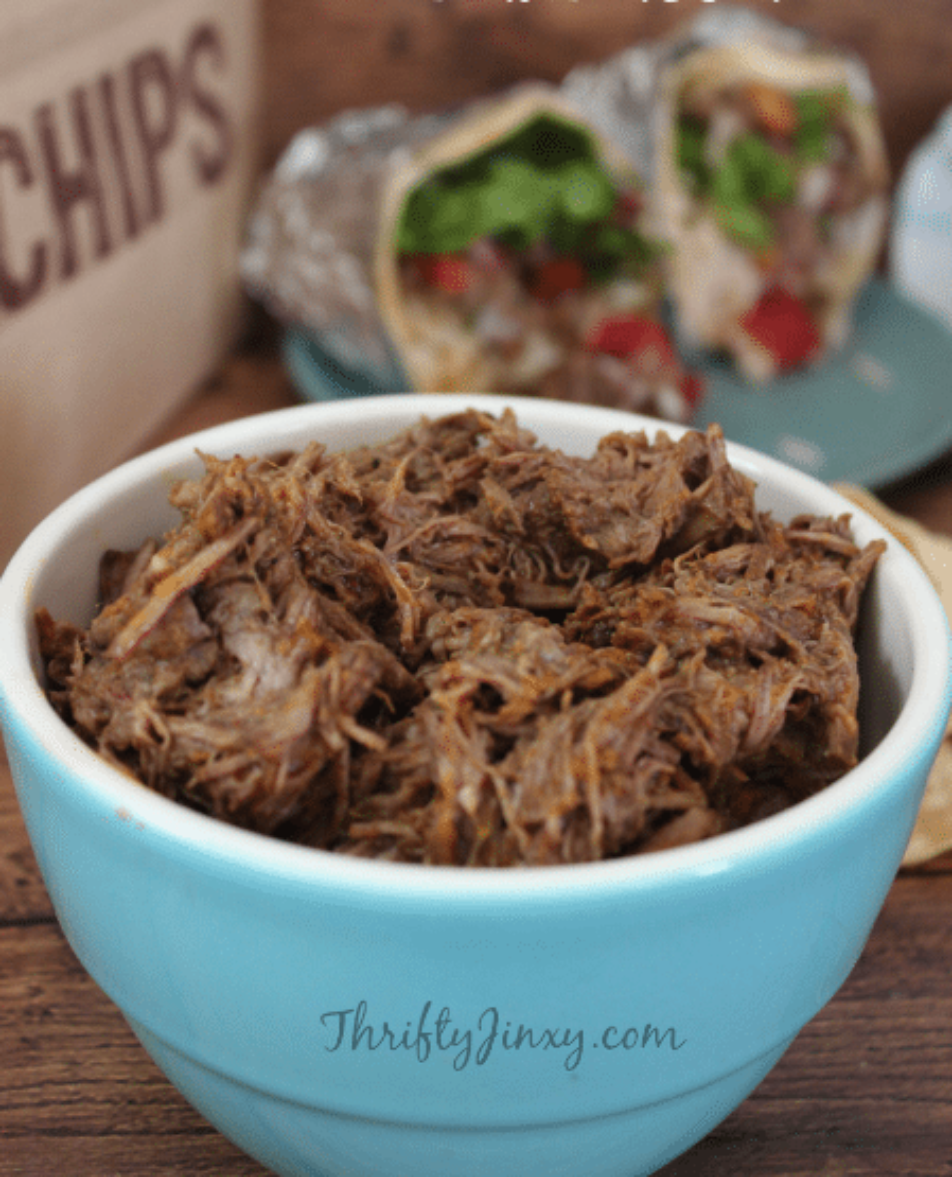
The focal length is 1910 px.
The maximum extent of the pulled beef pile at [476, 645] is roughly 0.124 metres.
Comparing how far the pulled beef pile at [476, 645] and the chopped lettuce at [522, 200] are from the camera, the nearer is the pulled beef pile.
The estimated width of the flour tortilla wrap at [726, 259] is 0.063 metres.
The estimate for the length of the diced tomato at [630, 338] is 0.020 metres.
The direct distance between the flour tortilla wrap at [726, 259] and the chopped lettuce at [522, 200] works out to 0.074 metres.
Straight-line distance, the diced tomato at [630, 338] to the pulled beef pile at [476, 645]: 0.216 metres.
